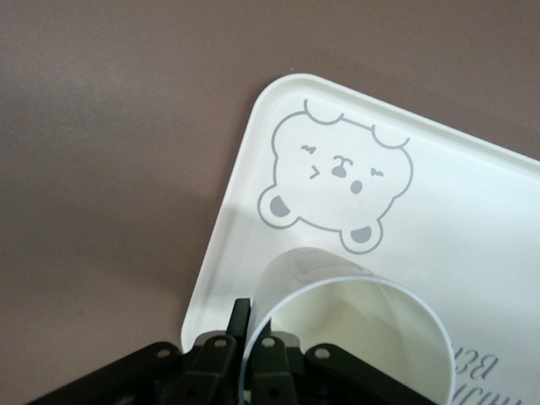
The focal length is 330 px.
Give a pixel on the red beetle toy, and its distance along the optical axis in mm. red beetle toy not found
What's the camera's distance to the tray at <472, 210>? roughly 239 mm
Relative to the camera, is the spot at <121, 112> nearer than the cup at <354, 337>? no
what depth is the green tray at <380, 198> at not found
